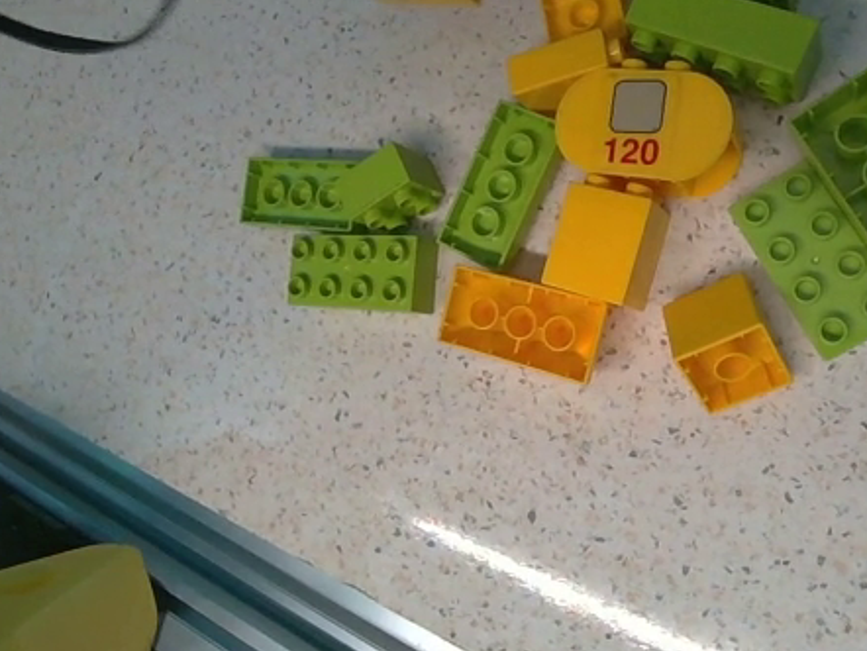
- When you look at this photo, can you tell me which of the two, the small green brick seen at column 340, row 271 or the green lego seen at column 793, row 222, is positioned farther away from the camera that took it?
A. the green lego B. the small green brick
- B.
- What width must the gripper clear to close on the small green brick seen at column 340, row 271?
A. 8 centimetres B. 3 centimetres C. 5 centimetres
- B.
